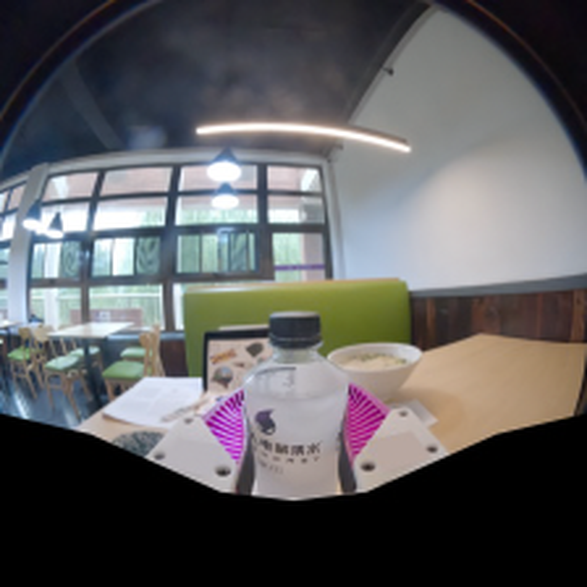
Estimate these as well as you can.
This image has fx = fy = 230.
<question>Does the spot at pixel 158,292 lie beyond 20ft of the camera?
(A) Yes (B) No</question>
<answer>(B) No</answer>
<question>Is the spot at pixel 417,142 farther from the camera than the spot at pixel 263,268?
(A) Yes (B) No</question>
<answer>(B) No</answer>
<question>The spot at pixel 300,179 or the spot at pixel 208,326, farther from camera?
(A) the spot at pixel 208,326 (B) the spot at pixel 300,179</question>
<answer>(B) the spot at pixel 300,179</answer>
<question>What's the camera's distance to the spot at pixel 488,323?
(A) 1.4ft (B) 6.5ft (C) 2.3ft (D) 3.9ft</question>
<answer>(C) 2.3ft</answer>
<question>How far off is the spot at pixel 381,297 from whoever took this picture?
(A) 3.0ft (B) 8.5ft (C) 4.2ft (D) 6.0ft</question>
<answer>(C) 4.2ft</answer>
